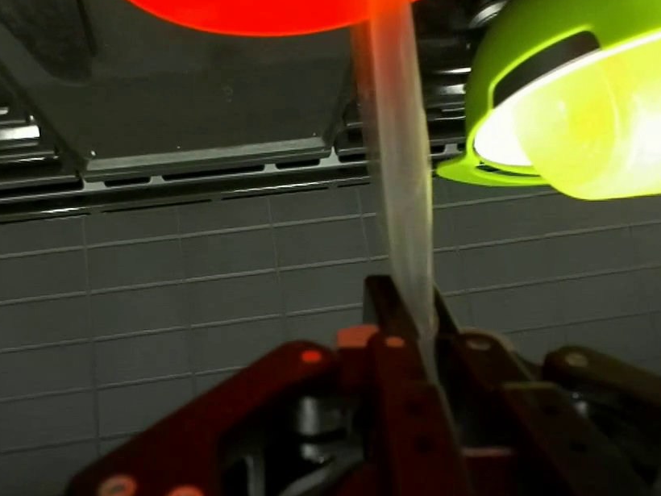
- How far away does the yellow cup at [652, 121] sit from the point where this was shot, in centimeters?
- 28.9 cm
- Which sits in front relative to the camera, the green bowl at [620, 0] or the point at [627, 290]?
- The green bowl at [620, 0]
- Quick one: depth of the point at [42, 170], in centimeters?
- 51.5 cm
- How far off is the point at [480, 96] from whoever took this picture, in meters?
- 0.324 m
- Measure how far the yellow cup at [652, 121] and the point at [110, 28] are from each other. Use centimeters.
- 28.4 cm
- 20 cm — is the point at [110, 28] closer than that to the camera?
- No
